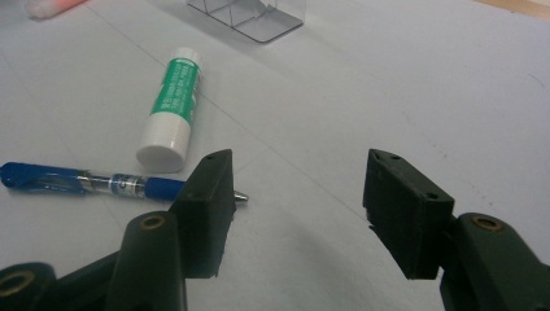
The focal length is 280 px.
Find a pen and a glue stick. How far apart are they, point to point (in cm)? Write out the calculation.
Pen: pixel (27, 178), depth ≈ 15.5 cm
Glue stick: pixel (166, 132), depth ≈ 15.5 cm
Offset across the image ≈ 8.1 cm
Depth offset = 15.5 − 15.5 = 0.0 cm
Total distance = √(offset across the image² + depth offset²) = √(8.1² + 0.0²) = 8.1 cm
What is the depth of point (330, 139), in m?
0.182
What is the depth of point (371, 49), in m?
0.245
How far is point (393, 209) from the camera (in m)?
0.082
